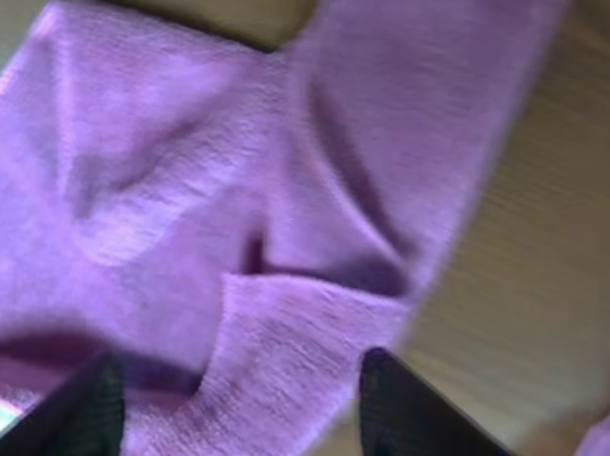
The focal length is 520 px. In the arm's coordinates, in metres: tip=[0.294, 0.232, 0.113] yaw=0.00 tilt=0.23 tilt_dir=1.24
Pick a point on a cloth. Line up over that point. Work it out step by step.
Cloth: pixel (192, 211)
Spot straight below the gripper: (214, 222)
Offset right in the image ≈ -0.008 m
Offset up in the image ≈ 0.005 m
Image right, in the arm's axes = (cos(yaw), sin(yaw)) = (cos(0.00), sin(0.00)) = (1.000, 0.000)
Image up, in the arm's axes = (-sin(yaw), cos(yaw)) = (0.000, 1.000)
Move = offset right · image right + offset up · image up = -0.008 · (1.000, 0.000) + 0.005 · (0.000, 1.000) = (-0.008, 0.005) m
Target = tip + move = (0.294, 0.232) + (-0.008, 0.005) = (0.286, 0.237) m
Length of the move = √((-0.008)² + 0.005²) = 0.009 m
Lined up before the move (within 0.02 m)? 0.009 < 0.02, so yes
